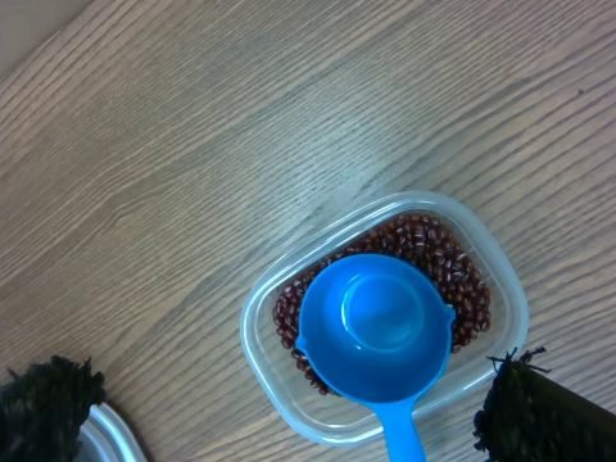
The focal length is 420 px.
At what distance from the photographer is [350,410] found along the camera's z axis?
10.41 inches

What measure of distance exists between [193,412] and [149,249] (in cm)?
14.0

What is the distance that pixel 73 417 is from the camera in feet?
0.28

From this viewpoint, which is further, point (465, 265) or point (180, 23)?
point (180, 23)

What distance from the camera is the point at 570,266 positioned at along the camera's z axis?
0.960 feet

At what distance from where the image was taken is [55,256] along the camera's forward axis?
35.8 centimetres

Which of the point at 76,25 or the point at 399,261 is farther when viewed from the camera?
the point at 76,25

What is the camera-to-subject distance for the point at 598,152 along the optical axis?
288mm

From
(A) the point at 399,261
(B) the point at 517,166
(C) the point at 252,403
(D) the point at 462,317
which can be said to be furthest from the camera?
(C) the point at 252,403

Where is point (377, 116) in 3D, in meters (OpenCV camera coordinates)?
(0.052, -0.086, 0.311)

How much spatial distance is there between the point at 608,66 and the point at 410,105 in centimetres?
13.2

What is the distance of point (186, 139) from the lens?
33.6cm

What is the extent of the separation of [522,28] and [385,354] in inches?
9.61

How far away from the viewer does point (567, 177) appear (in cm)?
29.2

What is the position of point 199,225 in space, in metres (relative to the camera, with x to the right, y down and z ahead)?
(-0.088, -0.005, 0.336)

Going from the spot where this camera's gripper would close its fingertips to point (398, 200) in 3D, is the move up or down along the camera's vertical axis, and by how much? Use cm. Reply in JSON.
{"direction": "up", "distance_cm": 5.2}

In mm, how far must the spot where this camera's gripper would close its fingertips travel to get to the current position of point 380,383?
171

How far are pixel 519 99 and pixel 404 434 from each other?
0.23 m

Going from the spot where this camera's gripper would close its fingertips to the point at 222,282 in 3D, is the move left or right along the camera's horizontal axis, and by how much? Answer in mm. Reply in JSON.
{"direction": "left", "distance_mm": 65}

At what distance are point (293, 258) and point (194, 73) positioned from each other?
7.22 inches

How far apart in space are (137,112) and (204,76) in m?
0.07

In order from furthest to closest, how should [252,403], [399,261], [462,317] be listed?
[252,403] > [462,317] > [399,261]

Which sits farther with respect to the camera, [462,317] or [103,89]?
[103,89]

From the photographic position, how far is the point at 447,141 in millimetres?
304

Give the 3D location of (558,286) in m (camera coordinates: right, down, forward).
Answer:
(0.174, 0.039, 0.294)

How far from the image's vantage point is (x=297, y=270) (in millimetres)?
255

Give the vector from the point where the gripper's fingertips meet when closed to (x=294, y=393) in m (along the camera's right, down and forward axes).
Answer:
(-0.005, 0.070, 0.171)
